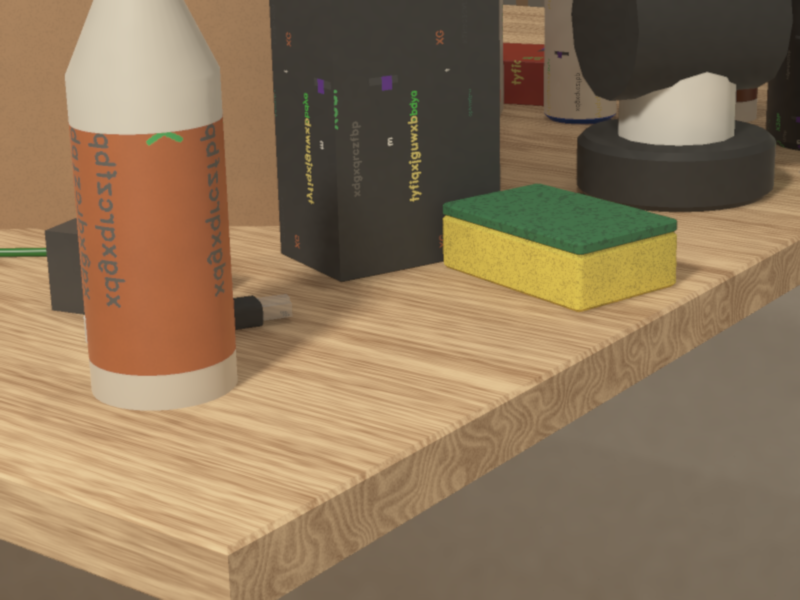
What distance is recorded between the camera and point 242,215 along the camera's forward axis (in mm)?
934

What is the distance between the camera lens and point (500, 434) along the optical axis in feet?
2.197

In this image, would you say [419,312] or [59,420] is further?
[419,312]

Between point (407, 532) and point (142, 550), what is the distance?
162.9 centimetres

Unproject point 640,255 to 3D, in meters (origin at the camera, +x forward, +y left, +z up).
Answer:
(0.785, -0.116, 0.021)

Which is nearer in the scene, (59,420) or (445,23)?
(59,420)

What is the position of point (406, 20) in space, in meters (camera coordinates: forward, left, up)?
(0.808, -0.003, 0.138)

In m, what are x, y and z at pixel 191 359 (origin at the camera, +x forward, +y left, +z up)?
(0.661, 0.084, -0.024)

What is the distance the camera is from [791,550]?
82.81 inches

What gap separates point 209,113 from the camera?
2.110 feet

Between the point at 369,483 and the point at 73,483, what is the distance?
10.8 centimetres

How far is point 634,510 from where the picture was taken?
2228 mm

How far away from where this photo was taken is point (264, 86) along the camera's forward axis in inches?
35.84

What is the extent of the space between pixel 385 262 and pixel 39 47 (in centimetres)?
23.9

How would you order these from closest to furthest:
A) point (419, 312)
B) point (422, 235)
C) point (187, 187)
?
1. point (187, 187)
2. point (419, 312)
3. point (422, 235)

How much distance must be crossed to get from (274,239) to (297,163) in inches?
3.02

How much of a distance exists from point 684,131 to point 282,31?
0.847ft

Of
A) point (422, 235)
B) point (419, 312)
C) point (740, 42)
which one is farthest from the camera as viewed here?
point (740, 42)

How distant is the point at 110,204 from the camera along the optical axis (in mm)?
639

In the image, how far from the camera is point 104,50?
0.627m

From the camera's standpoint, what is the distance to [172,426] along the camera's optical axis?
2.121ft

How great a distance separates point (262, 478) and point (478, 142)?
307 millimetres
